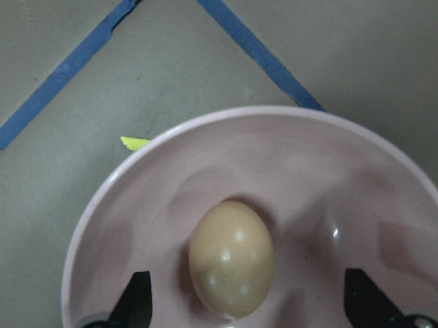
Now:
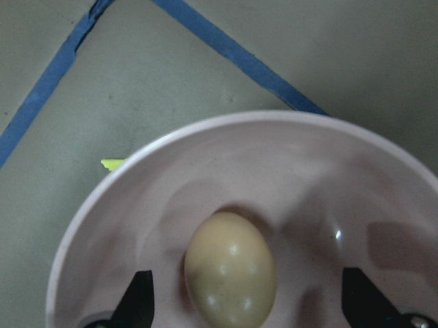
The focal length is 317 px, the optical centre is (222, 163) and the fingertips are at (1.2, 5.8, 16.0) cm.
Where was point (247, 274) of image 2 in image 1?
[250, 260]
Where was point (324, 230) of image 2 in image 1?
[322, 230]
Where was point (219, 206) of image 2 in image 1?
[227, 196]
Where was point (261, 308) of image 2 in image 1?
[257, 293]
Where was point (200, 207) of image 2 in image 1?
[209, 194]
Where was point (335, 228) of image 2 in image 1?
[333, 229]
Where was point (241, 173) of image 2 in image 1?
[253, 166]
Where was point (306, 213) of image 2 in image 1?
[308, 212]
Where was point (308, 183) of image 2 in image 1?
[315, 183]
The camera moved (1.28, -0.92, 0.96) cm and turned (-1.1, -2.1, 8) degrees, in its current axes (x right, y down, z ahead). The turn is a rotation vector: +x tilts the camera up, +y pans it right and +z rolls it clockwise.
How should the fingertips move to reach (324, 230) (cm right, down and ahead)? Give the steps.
In image 1: (322, 230)
Lens distortion: small
With the camera's turn undone = (322, 230) rotated by (1.1, 2.1, -8) degrees = (343, 209)
Disparity in y = 209 − 230 = -21 px
Pixels from centre = 209 − 163 = 46 px
Depth = (focal length × move down − pixels from centre × move ahead) / disparity = (317 × (-0.92) − 46 × 0.96) / (-21) = (-291.64 − 44.16) / (-21) = -335.8 / (-21) = 16.0 cm
Right of the camera = (x − centre x) × depth / focal length = (324 − 222) × 16.0 / 317 = 5.1 cm
Down from the camera = (y − centre y) × depth / focal length = (230 − 163) × 16.0 / 317 = 3.4 cm
Offset = (right, down, depth) − fingertips = (5.1, 3.4, 16.0) − (1.2, 5.8, 16.0) = (3.9, -2.4, 0.0) cm
Would closing now pinch that exact spot? no
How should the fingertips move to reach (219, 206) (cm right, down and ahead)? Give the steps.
In image 1: (227, 196)
Lens distortion: small
With the camera's turn undone = (227, 196) rotated by (1.1, 2.1, -8) degrees = (243, 188)
Disparity in x = 243 − 219 = 24 px
Pixels from centre = 243 − 222 = 21 px
Depth = (focal length × move right − pixels from centre × move ahead) / disparity = (317 × 1.28 − 21 × 0.96) / 24 = (405.76 − 20.16) / 24 = 385.6 / 24 = 16.1 cm
Right of the camera = (x − centre x) × depth / focal length = (219 − 222) × 16.1 / 317 = -0.2 cm
Down from the camera = (y − centre y) × depth / focal length = (206 − 163) × 16.1 / 317 = 2.2 cm
Offset = (right, down, depth) − fingertips = (-0.2, 2.2, 16.1) − (1.2, 5.8, 16.0) = (-1.4, -3.6, 0.1) cm
Would closing now pinch that exact spot? no
